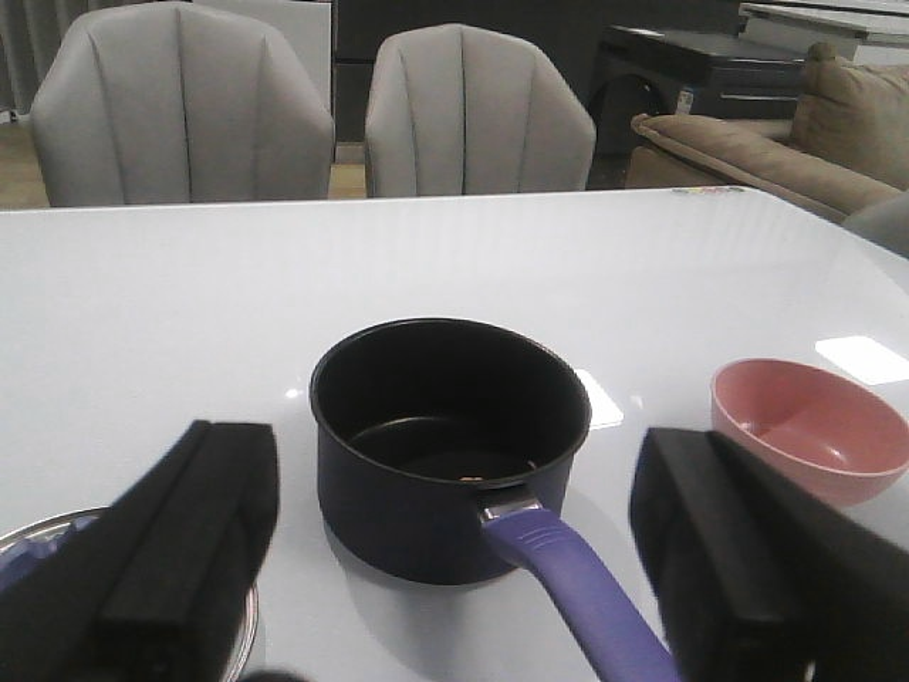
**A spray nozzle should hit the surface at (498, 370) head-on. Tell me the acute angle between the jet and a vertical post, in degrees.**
Around 86°.

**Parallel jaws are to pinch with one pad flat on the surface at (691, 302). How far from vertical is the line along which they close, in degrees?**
Around 0°.

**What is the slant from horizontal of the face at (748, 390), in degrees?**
Around 61°.

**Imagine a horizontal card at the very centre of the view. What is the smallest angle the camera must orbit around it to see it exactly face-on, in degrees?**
Around 59°.

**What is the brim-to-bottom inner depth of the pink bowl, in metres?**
Around 0.05m.

